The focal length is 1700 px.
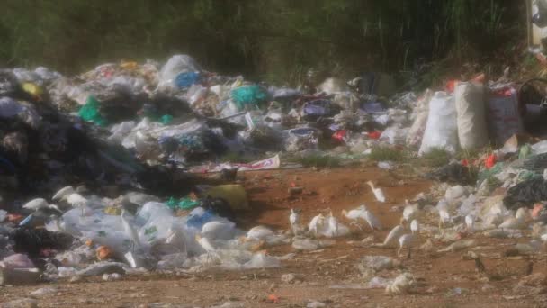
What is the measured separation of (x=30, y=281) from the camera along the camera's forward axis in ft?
30.2

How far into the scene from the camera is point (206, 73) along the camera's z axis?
23.6 meters

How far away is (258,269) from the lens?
9445 mm

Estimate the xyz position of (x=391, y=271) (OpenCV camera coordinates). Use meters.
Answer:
(0.61, 0.61, 8.80)

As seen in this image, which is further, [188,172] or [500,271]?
[188,172]

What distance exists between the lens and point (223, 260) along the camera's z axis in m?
9.89

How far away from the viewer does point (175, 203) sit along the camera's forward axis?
515 inches

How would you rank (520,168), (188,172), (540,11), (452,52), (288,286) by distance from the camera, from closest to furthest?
1. (288,286)
2. (520,168)
3. (188,172)
4. (540,11)
5. (452,52)

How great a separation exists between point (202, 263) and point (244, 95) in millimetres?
11365

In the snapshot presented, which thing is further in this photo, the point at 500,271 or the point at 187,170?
the point at 187,170

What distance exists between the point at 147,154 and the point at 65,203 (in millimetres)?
4140

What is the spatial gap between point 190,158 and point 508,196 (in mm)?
6595

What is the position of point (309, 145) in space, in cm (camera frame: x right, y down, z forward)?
(39, -9, 1847)

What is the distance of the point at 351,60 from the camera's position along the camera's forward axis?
81.2 ft

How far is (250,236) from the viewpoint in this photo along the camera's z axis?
36.6ft

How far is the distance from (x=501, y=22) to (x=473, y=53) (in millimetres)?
659

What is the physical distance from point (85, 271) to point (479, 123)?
7.14 metres

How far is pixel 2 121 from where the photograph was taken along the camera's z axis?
14.2 m

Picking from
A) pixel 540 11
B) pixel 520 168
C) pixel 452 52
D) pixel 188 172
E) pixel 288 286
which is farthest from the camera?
pixel 452 52

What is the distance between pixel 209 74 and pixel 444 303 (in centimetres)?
1681

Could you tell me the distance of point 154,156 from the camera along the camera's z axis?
56.4 feet

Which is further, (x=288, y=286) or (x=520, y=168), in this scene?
(x=520, y=168)

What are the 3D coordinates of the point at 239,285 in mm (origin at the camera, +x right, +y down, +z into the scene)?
(-169, 656, 8500)
